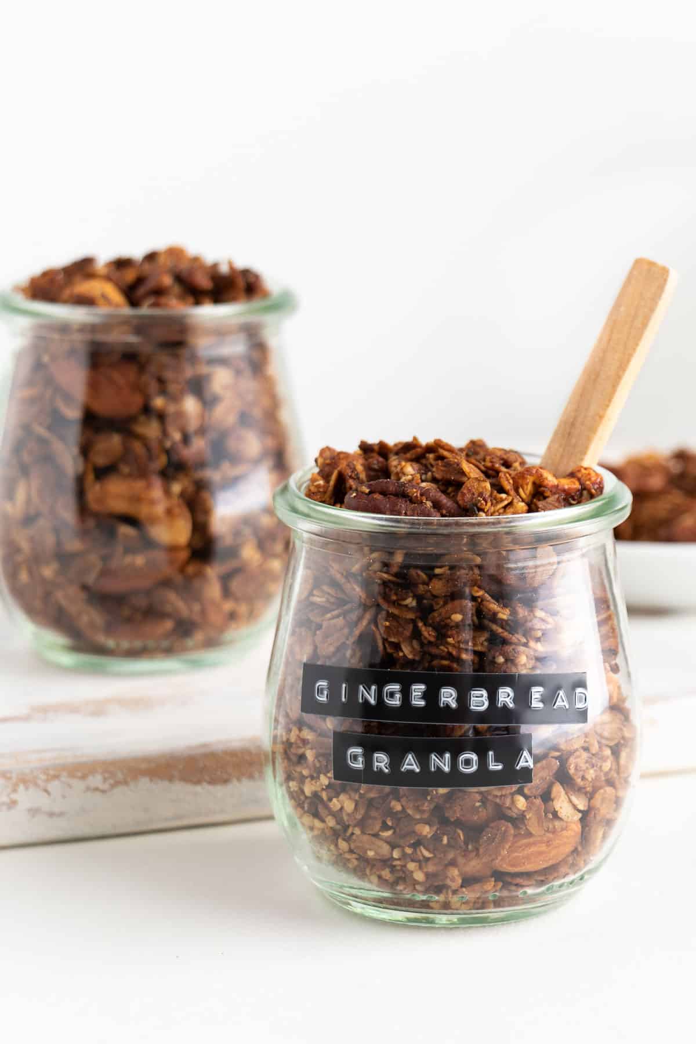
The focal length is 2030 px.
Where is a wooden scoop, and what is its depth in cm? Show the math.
Position in the image: (611, 369)
Edge pixels: (561, 473), (660, 264)
Span in pixels = √((660 − 561)² + (473 − 264)²) = 231 px
Actual span ≈ 4.9 cm
Depth = focal length × actual span ÷ span in pixels = 2030 × 4.9 ÷ 231 = 43.1 cm
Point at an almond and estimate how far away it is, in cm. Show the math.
Position in the image: (540, 850)
Edge pixels: (493, 867), (580, 832)
Span in pixels = √((580 − 493)² + (867 − 832)²) = 94 px
Actual span ≈ 1.9 cm
Depth = focal length × actual span ÷ span in pixels = 2030 × 1.9 ÷ 94 = 41.0 cm
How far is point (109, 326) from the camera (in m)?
0.52
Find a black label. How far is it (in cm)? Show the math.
Position in the image: (443, 696)
Edge pixels: (301, 692), (586, 703)
Span in pixels = √((586 − 301)² + (703 − 692)²) = 285 px
Actual span ≈ 5.5 cm
Depth = focal length × actual span ÷ span in pixels = 2030 × 5.5 ÷ 285 = 39.2 cm
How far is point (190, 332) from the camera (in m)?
0.53
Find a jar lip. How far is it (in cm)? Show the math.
Position in the image: (446, 528)
Edge pixels: (276, 513), (627, 513)
Span in pixels = 627 − 276 = 351 px
Actual span ≈ 7.0 cm
Depth = focal length × actual span ÷ span in pixels = 2030 × 7.0 ÷ 351 = 40.5 cm
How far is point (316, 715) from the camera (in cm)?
40.8
